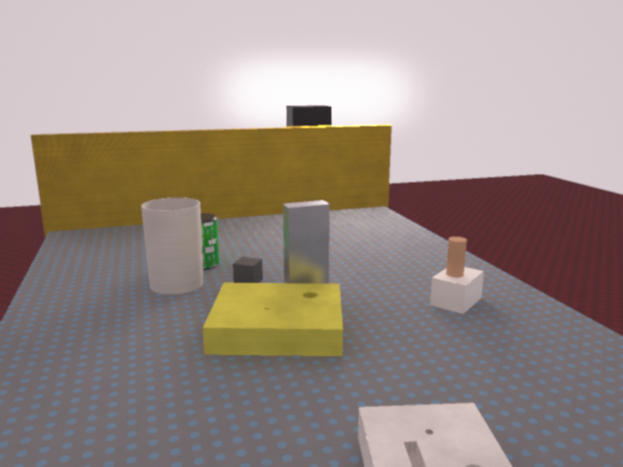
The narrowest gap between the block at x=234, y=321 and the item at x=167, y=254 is 10.0 centimetres.
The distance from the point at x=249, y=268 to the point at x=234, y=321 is 25.1 centimetres.
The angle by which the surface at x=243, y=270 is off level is 90°.
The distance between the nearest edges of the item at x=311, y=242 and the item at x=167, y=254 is 17.5 centimetres.
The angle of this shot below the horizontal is 17°.
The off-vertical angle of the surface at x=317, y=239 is 0°.
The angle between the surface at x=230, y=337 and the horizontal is 90°.
